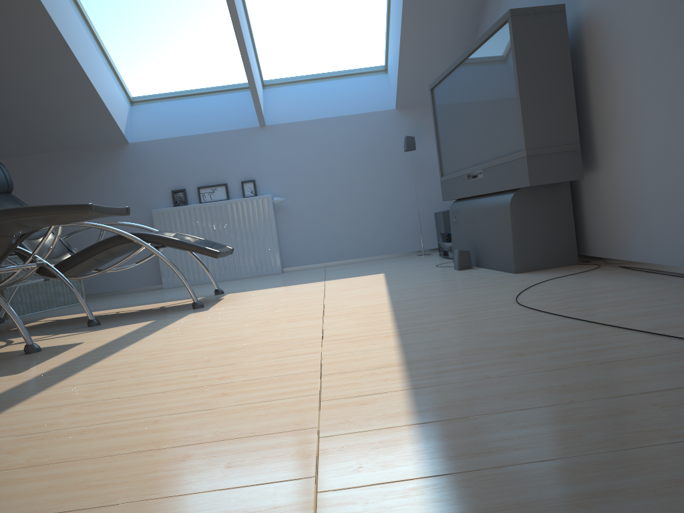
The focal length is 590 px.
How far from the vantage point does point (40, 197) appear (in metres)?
5.98

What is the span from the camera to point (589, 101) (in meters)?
3.28

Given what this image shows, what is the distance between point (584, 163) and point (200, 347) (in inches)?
95.1

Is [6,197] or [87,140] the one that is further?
[87,140]

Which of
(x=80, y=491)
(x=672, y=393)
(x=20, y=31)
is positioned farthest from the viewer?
(x=20, y=31)

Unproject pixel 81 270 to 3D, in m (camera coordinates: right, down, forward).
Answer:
(-1.78, 0.09, 4.06)

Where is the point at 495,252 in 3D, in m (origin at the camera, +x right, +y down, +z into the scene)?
(0.97, -0.02, 3.76)

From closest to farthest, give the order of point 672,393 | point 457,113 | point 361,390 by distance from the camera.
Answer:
1. point 672,393
2. point 361,390
3. point 457,113

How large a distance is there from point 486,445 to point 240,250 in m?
5.05

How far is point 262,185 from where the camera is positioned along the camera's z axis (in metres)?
6.03

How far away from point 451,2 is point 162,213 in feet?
10.9

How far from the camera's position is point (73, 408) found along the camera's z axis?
171 centimetres

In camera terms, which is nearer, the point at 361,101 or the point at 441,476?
the point at 441,476

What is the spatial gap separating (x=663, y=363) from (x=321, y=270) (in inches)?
174

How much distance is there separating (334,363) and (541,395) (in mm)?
716

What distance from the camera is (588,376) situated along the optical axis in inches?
54.6

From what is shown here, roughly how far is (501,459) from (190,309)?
3.11 metres

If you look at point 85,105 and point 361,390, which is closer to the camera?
point 361,390

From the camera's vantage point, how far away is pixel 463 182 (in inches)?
169

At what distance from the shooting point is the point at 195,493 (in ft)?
3.36

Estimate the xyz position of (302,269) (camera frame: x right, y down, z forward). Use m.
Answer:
(-0.41, 0.13, 6.09)

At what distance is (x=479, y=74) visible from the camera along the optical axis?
3762 millimetres

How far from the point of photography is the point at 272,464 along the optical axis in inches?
43.7
